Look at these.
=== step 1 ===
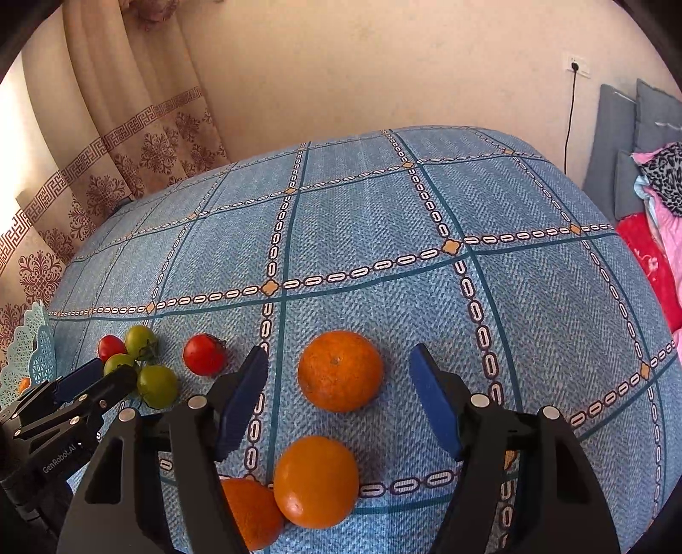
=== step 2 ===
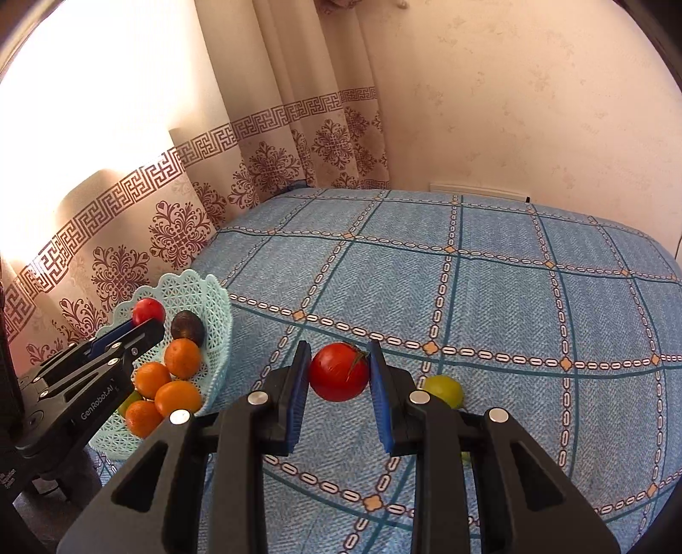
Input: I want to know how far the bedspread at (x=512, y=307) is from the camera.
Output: 21 centimeters.
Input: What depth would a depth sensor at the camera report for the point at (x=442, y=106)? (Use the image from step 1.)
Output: 76 centimeters.
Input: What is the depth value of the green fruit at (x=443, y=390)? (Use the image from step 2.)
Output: 15 centimeters.
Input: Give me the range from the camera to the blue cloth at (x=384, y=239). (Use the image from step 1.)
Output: 19 centimeters.
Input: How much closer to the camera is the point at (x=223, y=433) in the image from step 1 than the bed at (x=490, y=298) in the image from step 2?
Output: 16 centimeters.
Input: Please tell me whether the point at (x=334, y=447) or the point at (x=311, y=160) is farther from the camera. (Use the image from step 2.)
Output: The point at (x=311, y=160).
